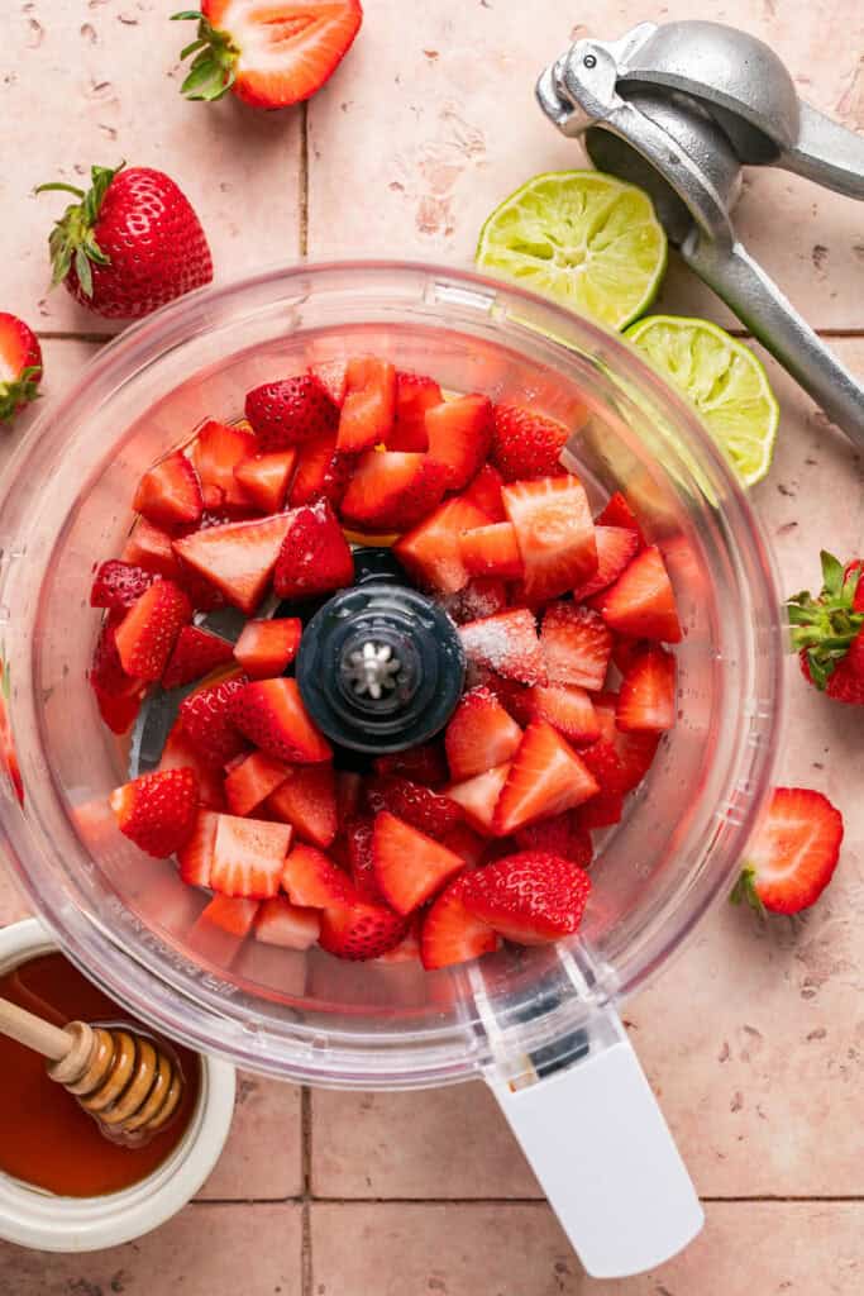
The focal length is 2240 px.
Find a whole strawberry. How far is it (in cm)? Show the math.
Location: (128, 243)
Edge pixels: (37, 193), (211, 265)
Span in pixels = √((211 - 37)² + (265 - 193)²) = 188 px
Actual span ≈ 5.0 cm
Distance from the camera = focal length × actual span / span in pixels = 2240 × 5.0 / 188 = 59.6 cm
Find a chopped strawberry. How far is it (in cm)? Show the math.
Location: (529, 896)
Edge pixels: (463, 895), (587, 899)
Span in pixels = √((587 - 463)² + (899 - 895)²) = 124 px
Actual span ≈ 2.9 cm
Distance from the camera = focal length × actual span / span in pixels = 2240 × 2.9 / 124 = 52.4 cm
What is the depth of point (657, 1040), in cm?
61.8
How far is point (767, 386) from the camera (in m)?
0.604
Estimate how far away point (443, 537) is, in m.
0.545
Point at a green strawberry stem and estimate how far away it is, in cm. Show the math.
Location: (79, 228)
Edge pixels: (61, 282), (92, 167)
Span in pixels = √((92 - 61)² + (282 - 167)²) = 119 px
Actual span ≈ 3.1 cm
Distance from the camera = focal length × actual span / span in pixels = 2240 × 3.1 / 119 = 58.4 cm
